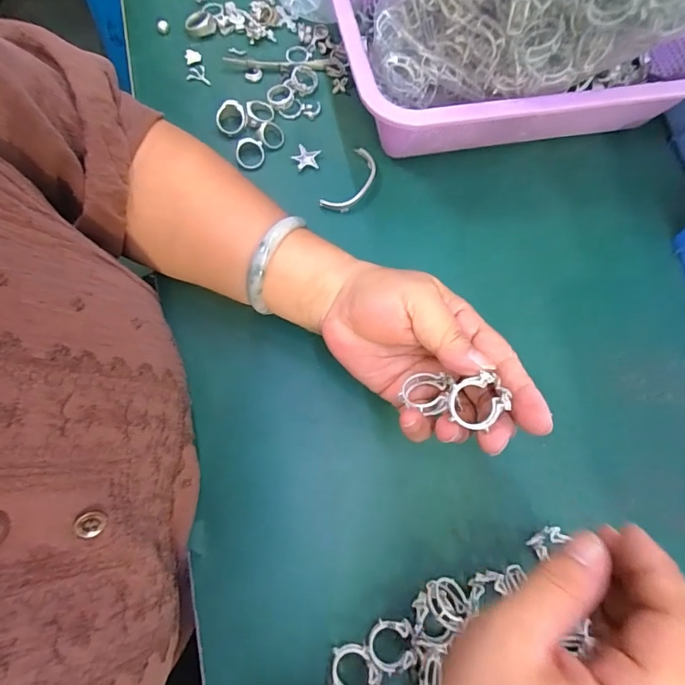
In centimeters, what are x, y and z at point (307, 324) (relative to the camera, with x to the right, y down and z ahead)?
(-2.3, -1.2, 28.5)

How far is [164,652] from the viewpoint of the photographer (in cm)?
22.2

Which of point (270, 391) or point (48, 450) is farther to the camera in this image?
point (270, 391)

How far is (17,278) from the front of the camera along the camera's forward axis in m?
0.176

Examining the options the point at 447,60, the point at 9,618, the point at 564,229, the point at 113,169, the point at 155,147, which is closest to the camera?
the point at 9,618

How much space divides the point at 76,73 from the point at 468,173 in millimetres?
294

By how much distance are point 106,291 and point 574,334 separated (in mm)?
329

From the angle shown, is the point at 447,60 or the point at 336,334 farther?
the point at 447,60

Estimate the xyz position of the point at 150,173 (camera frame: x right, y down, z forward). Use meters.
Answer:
(-0.120, -0.106, 0.267)

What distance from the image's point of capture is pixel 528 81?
29.6cm

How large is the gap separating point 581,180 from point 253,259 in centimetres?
30.8

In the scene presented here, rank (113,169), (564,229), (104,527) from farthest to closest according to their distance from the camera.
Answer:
(564,229)
(113,169)
(104,527)

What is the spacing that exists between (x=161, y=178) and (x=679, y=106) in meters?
0.431

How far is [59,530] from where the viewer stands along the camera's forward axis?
18.3 cm

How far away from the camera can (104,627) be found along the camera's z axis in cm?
19.0

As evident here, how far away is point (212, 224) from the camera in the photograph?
273 mm

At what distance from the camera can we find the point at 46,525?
18.0 cm

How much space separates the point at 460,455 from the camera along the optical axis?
1.034 feet

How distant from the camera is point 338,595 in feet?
0.936

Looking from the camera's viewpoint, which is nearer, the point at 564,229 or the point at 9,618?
the point at 9,618

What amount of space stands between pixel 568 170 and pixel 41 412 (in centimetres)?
42.6

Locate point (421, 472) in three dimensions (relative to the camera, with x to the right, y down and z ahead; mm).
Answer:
(54, 88, 309)

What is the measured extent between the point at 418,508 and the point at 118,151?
0.290 meters
